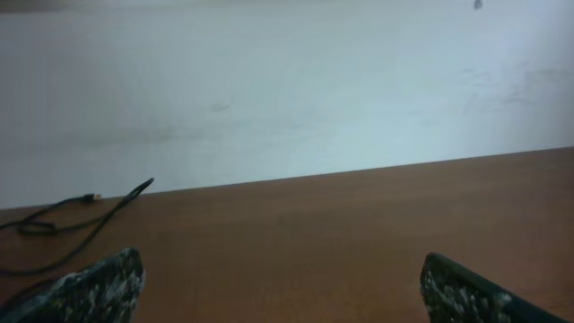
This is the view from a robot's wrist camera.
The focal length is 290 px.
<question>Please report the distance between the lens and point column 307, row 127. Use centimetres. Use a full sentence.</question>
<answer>Point column 307, row 127 has a depth from the camera of 62.4 centimetres.</answer>
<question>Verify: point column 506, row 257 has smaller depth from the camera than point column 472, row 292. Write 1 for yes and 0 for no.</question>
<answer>0</answer>
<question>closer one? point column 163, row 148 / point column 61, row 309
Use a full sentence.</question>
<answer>Of point column 163, row 148 and point column 61, row 309, the one in front from the camera's view is point column 61, row 309.</answer>
